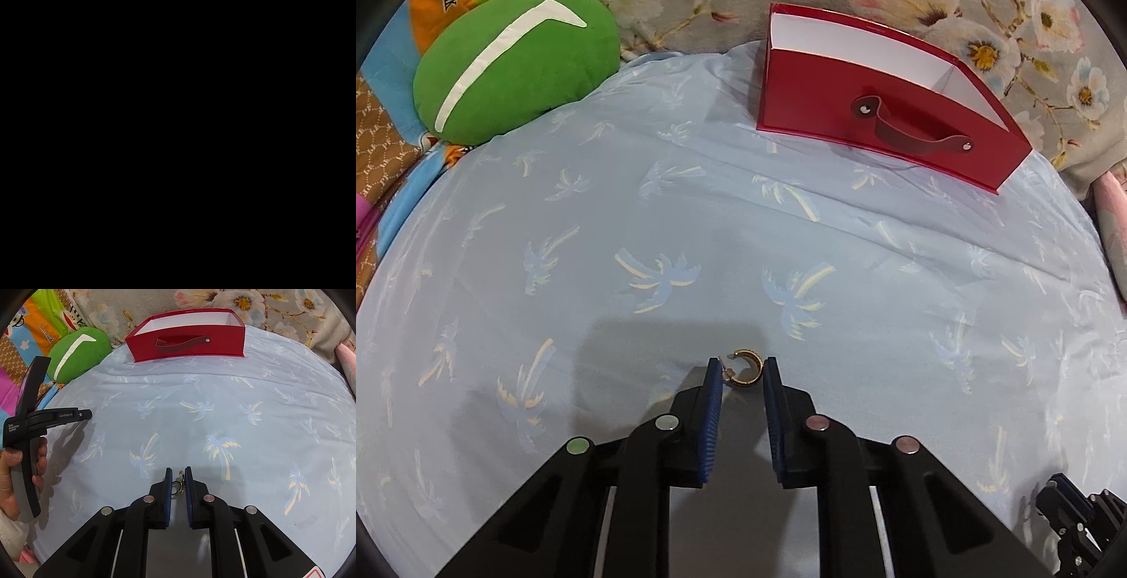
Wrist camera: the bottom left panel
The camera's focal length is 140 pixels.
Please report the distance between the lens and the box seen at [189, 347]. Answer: approx. 291 millimeters
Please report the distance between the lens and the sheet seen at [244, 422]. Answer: approx. 163 millimeters
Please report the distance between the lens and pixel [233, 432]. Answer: approx. 158 millimeters
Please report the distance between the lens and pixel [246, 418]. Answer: approx. 166 millimeters
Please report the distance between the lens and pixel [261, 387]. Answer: approx. 203 millimeters
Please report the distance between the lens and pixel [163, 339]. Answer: approx. 292 millimeters
